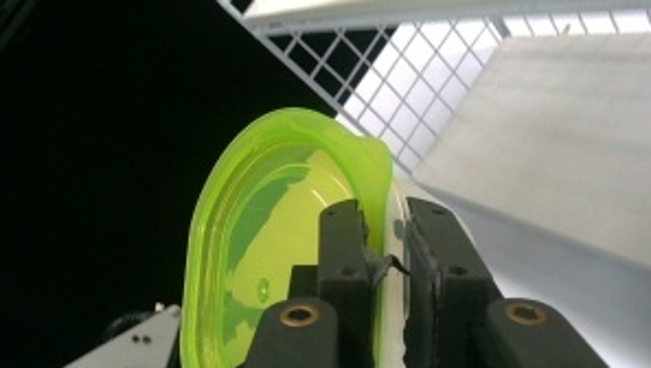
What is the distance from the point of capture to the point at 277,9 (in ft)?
0.872

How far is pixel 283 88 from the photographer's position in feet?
4.030

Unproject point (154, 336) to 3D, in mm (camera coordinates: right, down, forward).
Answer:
(-121, 109, 337)

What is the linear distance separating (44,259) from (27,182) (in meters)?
0.182

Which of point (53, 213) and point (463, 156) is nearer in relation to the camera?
point (463, 156)

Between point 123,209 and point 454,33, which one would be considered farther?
point 123,209

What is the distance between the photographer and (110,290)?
3.846ft

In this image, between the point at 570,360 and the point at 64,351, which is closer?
the point at 570,360

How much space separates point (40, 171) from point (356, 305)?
1140mm

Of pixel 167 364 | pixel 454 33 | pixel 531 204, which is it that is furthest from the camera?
pixel 454 33

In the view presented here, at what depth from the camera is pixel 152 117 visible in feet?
3.659

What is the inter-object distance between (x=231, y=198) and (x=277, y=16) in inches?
4.64

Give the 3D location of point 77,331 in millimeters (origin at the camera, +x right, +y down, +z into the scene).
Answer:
(-608, 365, 1167)

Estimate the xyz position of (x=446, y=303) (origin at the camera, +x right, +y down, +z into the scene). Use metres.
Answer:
(0.020, 0.020, 0.078)

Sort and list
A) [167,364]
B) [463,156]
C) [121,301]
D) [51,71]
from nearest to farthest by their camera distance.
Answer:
[167,364] → [463,156] → [51,71] → [121,301]

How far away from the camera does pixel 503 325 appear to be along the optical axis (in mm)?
67

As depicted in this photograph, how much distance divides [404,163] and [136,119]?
84.0 cm

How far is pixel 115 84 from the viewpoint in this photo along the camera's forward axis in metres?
1.062

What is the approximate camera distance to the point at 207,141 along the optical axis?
118.3 cm

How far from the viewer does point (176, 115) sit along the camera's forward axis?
1.137 m

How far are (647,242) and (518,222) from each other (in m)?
0.080

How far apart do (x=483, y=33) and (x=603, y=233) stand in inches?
9.86

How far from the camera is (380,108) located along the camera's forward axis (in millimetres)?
524
